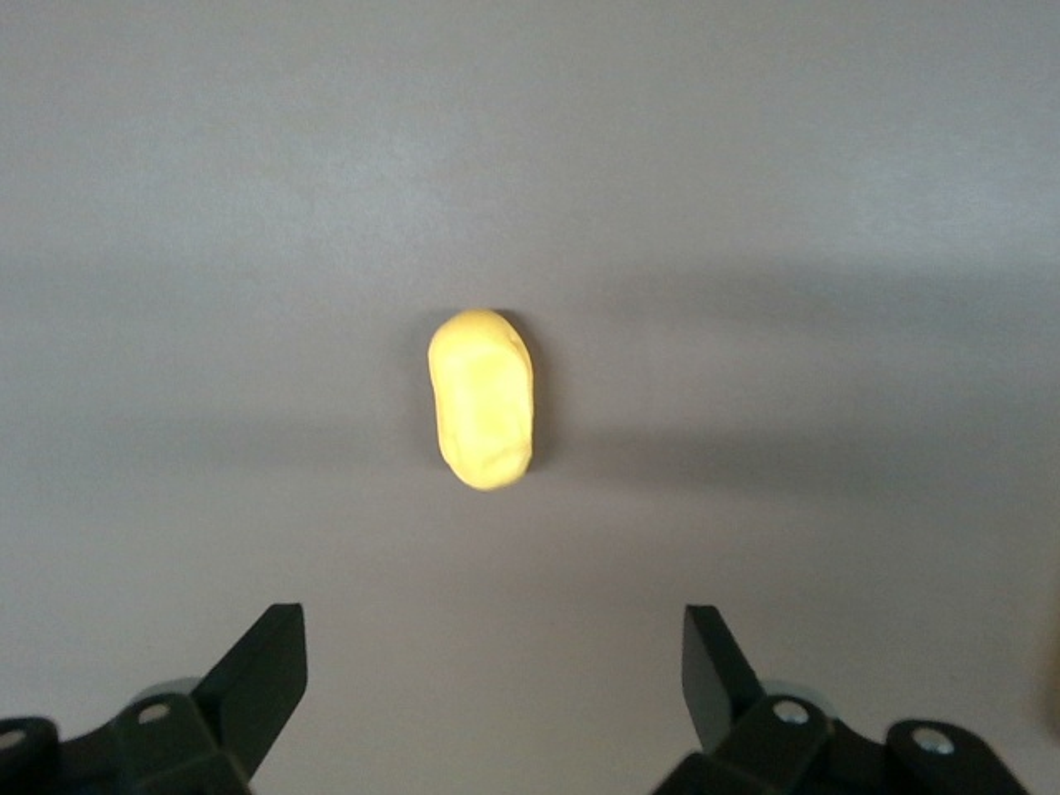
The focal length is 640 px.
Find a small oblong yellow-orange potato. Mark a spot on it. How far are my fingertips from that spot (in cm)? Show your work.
Where the fingertips would meet: pixel (494, 647), depth ≈ 16.4 cm
Small oblong yellow-orange potato: pixel (476, 355), depth ≈ 30.9 cm
Forward = object depth − fingertip depth = 30.9 − 16.4 = 14.5 cm
Right of the fingertips ≈ -1.8 cm
Down from the fingertips ≈ -8.6 cm
Straight-line distance = √(forward² + right² + down²) = √(14.5² + (-1.8)² + (-8.6)²) = 17.0 cm
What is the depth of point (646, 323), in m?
0.349
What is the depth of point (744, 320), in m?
0.344
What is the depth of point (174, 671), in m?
0.432
